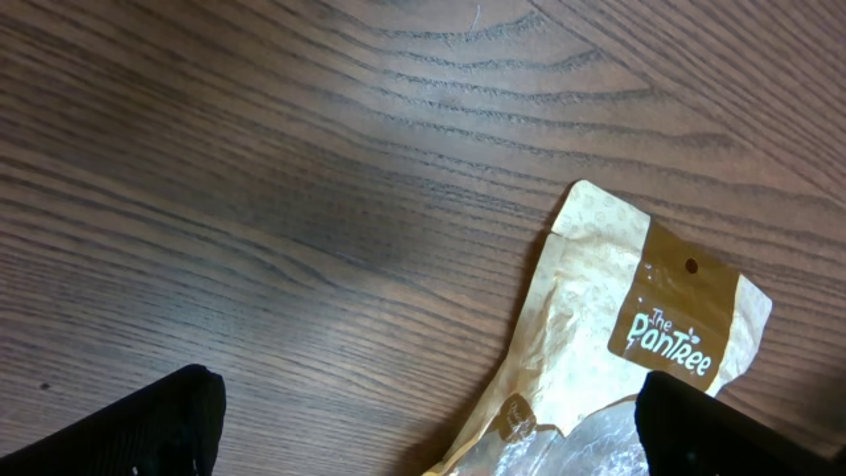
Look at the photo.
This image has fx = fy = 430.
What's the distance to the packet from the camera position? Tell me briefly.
Seen from the camera, the packet lies at a depth of 19.5 cm.
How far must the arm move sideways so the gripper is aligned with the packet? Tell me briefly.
In the left-right direction, the packet is displaced from the claw by 9.9 cm right.
